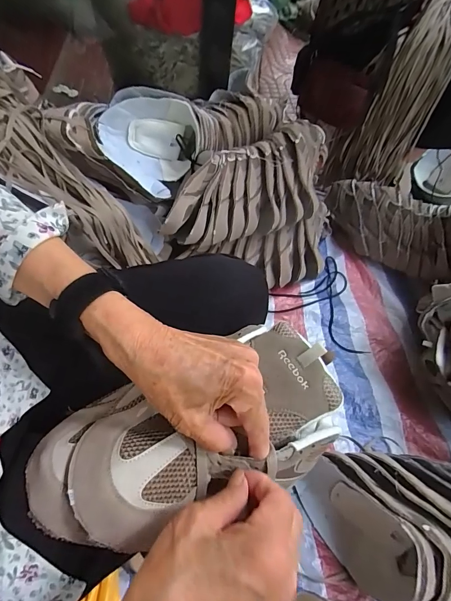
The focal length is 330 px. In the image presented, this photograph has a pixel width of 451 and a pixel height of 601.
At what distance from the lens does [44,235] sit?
23.7cm

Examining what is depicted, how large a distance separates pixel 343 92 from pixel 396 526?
1033mm

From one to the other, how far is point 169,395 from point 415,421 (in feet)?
2.496

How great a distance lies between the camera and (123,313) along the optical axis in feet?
0.749

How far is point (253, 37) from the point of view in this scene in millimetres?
984

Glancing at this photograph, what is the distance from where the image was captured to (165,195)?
28.92 inches

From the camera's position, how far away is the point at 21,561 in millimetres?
230

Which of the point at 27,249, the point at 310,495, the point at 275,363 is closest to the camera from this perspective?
the point at 27,249

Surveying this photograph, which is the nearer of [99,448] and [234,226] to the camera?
[99,448]

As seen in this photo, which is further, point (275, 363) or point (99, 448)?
point (275, 363)

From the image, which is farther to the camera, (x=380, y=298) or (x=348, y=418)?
(x=380, y=298)

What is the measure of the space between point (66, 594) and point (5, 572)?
1.91 inches

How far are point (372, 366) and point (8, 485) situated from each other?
32.00 inches

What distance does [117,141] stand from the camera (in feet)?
2.576

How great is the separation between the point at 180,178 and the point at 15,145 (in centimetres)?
41.3

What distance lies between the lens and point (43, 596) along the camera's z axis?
0.234 m

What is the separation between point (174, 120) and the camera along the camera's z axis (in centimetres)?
81.8

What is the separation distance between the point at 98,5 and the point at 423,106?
98.0 cm

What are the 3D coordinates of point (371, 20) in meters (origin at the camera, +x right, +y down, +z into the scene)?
(0.388, -0.752, 0.911)

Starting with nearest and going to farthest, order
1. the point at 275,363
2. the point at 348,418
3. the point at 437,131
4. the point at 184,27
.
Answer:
the point at 275,363 < the point at 348,418 < the point at 184,27 < the point at 437,131

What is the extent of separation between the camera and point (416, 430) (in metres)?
0.779

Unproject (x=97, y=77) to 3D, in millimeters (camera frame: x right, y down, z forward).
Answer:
(-568, -980, 1408)

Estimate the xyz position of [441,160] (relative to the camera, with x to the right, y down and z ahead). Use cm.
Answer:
(76.4, -50.0, 123.0)
